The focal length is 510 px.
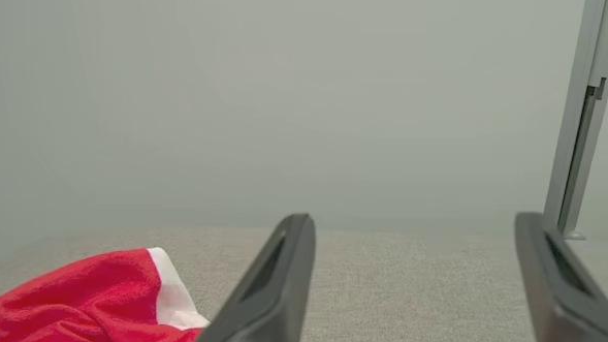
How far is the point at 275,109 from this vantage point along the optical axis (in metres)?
0.760

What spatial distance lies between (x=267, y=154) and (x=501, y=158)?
35.3 centimetres

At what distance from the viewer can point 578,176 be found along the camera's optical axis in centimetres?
74.2

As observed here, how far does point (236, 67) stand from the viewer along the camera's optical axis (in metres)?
0.747

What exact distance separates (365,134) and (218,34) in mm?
241

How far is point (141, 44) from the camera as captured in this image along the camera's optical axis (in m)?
0.753

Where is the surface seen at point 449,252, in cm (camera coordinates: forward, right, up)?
(46.1, 13.5, -7.8)

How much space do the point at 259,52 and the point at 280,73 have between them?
0.039 meters

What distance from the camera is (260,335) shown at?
78 mm

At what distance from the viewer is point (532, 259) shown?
85 millimetres

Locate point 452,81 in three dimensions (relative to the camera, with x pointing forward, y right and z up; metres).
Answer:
(0.711, 0.212, 0.130)

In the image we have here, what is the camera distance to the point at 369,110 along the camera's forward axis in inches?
29.19

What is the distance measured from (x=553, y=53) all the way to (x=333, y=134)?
0.342m

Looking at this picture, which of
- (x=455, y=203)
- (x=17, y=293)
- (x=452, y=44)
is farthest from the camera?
(x=455, y=203)

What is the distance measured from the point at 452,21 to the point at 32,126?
610 mm

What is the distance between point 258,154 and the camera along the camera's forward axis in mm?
786

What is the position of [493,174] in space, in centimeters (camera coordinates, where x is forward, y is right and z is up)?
(74.9, 29.2, -0.4)

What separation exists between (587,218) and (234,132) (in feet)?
1.900

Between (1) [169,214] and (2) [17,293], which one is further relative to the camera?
(1) [169,214]

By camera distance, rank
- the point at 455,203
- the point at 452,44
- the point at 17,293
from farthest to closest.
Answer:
the point at 455,203 → the point at 452,44 → the point at 17,293

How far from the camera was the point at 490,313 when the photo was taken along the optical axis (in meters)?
0.354
